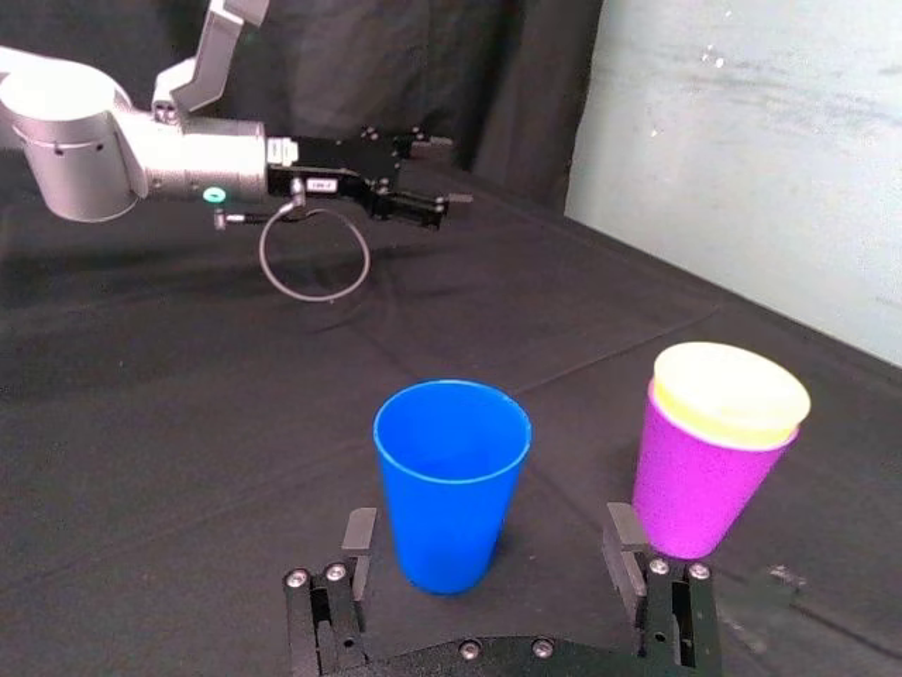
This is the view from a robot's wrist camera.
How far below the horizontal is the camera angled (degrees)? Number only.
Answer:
31
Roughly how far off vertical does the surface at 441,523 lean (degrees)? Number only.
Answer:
9
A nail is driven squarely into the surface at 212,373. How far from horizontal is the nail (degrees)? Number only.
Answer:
90
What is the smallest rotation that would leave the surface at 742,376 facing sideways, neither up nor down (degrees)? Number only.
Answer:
86
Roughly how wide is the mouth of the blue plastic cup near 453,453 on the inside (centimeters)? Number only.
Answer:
6.0
